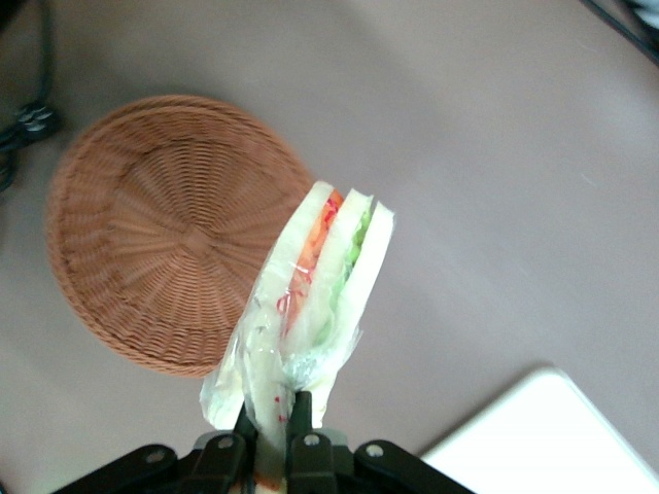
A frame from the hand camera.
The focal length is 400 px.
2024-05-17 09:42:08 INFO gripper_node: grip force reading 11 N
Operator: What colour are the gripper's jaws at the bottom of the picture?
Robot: The gripper's jaws are black.
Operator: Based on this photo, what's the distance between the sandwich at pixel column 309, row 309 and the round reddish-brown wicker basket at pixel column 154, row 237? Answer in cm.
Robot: 36.3 centimetres
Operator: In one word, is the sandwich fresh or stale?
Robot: Unknown
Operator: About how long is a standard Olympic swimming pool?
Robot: 50 metres
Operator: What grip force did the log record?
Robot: 11 N
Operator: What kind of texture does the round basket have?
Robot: It has a woven wicker texture with strands running around in circles.
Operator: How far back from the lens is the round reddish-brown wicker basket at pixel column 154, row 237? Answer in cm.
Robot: 45.6 centimetres
